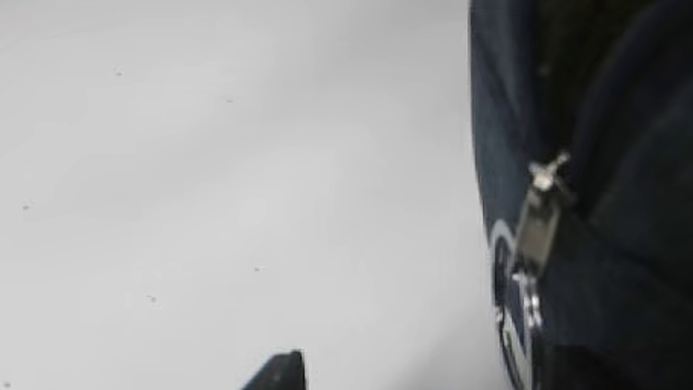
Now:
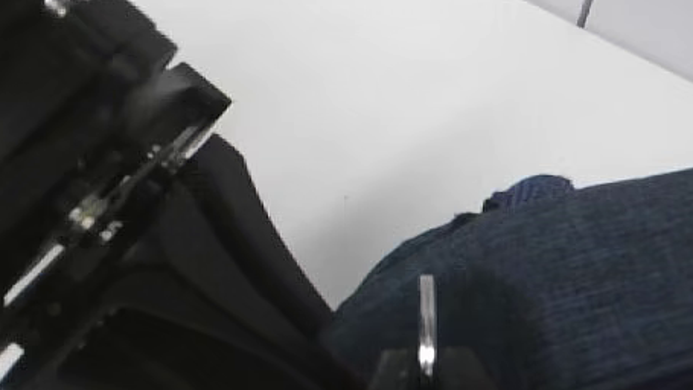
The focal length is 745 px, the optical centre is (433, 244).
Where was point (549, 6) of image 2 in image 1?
out of view
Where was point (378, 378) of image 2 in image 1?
on the gripper
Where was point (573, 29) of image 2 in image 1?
out of view
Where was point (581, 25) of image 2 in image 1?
out of view
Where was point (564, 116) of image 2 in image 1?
out of view
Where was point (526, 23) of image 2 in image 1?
out of view
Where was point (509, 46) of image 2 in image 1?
out of view
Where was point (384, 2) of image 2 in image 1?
out of view
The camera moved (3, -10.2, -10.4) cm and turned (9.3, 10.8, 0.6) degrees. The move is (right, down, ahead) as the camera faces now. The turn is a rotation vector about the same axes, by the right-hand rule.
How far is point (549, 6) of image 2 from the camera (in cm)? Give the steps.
Match in image 1: out of view, so can't triangulate
Estimated depth ≈ 59.9 cm
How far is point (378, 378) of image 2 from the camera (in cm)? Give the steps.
Match in image 1: it moves with the camera, so can't triangulate
Estimated depth ≈ 10.5 cm
